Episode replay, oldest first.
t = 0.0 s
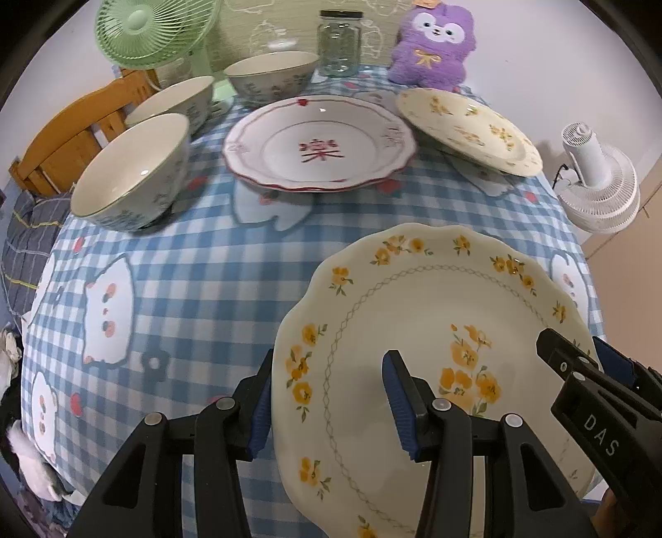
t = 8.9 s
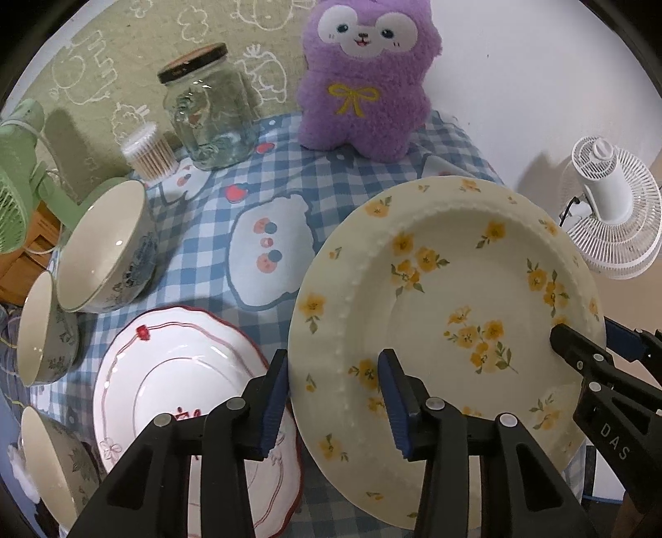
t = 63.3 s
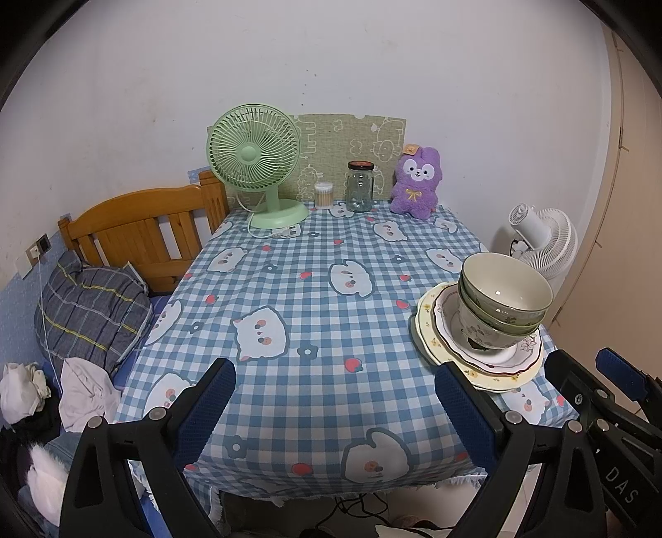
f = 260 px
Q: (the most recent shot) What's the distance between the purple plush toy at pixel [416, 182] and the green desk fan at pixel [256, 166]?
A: That's roughly 421 mm.
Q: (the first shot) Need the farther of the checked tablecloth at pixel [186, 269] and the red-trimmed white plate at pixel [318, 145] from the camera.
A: The red-trimmed white plate is the farther one.
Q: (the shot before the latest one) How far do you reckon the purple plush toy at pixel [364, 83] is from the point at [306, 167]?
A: My estimate is 103 mm.
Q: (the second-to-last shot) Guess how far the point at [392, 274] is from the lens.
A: Roughly 132 mm from the viewpoint.
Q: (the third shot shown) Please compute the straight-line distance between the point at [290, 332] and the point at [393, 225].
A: Straight line: 416 mm.
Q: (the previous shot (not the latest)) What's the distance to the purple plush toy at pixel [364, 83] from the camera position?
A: Its depth is about 164 mm.
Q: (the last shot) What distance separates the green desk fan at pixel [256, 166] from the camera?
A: Roughly 487 mm from the viewpoint.
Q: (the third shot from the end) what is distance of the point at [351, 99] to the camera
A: That's 232 mm.
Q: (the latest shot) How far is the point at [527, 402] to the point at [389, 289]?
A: ~300 mm
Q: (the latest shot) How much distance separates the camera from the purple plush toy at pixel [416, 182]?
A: Roughly 633 mm from the viewpoint.
